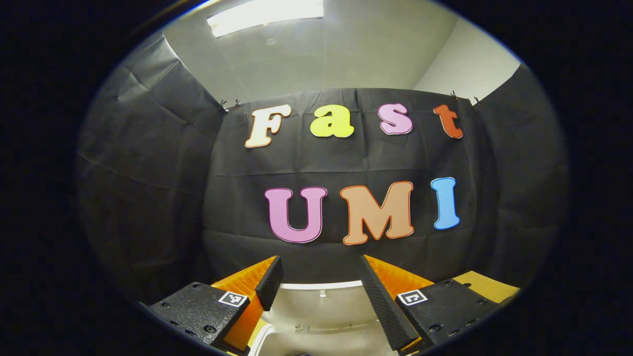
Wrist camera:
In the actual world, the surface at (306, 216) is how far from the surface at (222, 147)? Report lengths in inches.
25.6 inches.
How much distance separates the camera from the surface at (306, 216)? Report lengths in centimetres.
71.0 centimetres.
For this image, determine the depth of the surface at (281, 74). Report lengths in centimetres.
154.1 centimetres.
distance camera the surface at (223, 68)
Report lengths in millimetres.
1253 millimetres.
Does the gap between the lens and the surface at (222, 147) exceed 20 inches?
Yes.
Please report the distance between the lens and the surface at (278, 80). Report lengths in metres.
1.641 metres.
